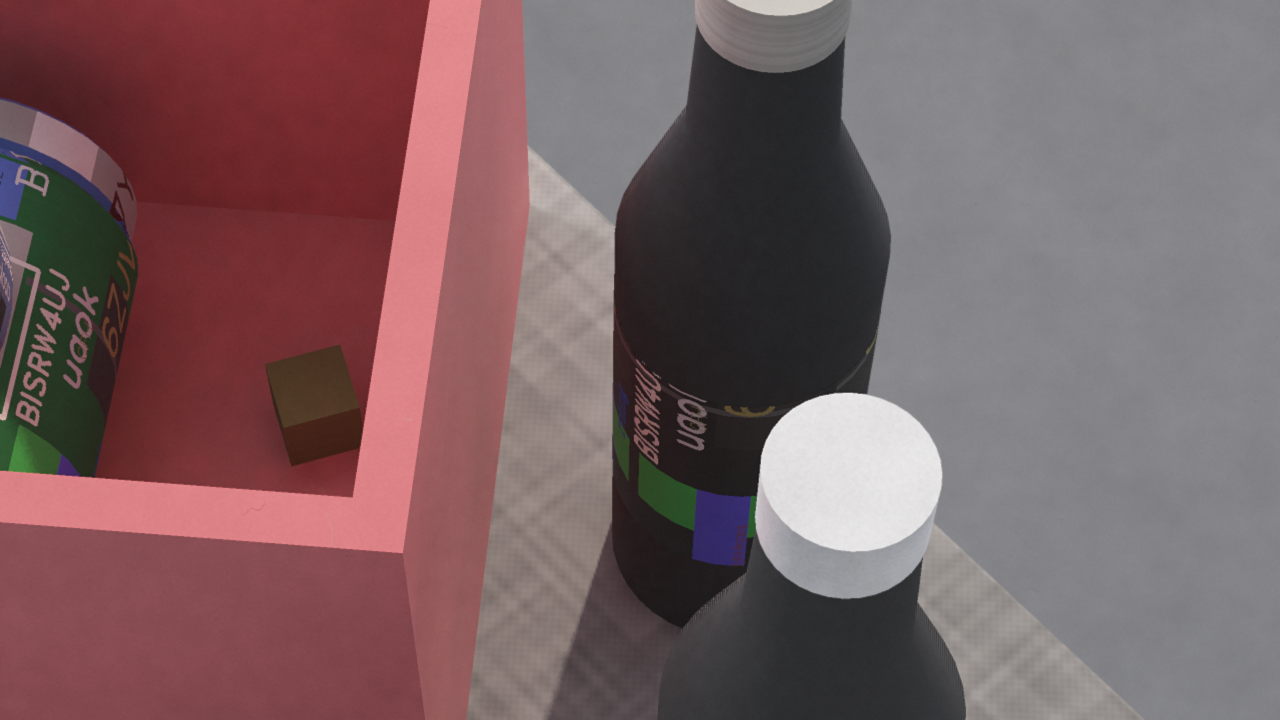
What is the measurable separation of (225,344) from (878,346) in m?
1.041

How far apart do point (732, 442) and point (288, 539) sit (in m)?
0.129

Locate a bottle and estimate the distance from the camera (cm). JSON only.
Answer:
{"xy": [736, 290], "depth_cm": 54.9}

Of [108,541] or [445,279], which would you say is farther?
[445,279]

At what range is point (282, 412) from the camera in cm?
68.3

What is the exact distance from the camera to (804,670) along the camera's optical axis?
0.469 metres

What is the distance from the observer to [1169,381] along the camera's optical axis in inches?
67.42

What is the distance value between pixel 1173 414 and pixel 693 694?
1245 mm

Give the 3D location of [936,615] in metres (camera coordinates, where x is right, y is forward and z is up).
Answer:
(0.076, 0.680, -0.066)

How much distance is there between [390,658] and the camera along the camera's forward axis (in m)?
0.537

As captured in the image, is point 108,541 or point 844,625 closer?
point 844,625

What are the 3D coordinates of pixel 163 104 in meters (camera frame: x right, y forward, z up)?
(-0.126, 0.701, 0.068)

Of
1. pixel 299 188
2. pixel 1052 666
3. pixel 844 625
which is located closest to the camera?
pixel 844 625

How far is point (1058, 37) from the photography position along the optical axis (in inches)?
73.25

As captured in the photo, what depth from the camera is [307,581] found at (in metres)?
0.510

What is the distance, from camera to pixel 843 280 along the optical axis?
0.556m

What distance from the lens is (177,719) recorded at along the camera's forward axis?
1.876 feet

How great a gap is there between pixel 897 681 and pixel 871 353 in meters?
0.130
